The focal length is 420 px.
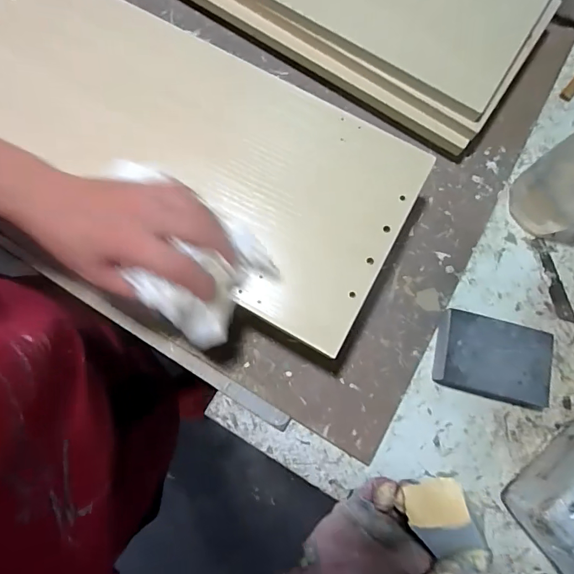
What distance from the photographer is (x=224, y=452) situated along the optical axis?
1.237m

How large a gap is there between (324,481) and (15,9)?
1.731 ft

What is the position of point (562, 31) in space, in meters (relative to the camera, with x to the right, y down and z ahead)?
(0.337, -0.313, 0.506)

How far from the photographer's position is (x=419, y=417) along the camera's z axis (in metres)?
0.414

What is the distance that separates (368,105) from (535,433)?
369 millimetres

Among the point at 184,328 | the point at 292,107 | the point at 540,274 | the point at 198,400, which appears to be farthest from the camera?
the point at 198,400

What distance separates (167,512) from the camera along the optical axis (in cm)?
117.5

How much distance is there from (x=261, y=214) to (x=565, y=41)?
467 millimetres

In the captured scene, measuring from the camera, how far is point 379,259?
34.6 centimetres

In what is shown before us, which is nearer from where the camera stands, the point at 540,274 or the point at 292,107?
the point at 292,107

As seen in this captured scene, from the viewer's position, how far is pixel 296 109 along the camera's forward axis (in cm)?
35.9

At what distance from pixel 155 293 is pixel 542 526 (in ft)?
1.149

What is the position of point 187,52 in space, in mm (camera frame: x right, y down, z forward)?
(-90, -213, 364)

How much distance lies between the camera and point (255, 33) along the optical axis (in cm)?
44.5

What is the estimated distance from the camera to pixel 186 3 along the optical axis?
46.7 centimetres

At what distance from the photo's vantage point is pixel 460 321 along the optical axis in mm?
410

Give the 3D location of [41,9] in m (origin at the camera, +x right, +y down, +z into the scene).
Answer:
(-0.231, -0.262, 0.371)

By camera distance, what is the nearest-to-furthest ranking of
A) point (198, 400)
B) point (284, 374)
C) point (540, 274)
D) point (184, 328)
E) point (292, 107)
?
1. point (184, 328)
2. point (292, 107)
3. point (284, 374)
4. point (540, 274)
5. point (198, 400)

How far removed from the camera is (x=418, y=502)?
0.860 ft

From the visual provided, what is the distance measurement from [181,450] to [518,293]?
1.050 meters

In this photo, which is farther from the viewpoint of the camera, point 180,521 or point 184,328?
point 180,521

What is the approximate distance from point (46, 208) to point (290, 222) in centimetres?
17.9
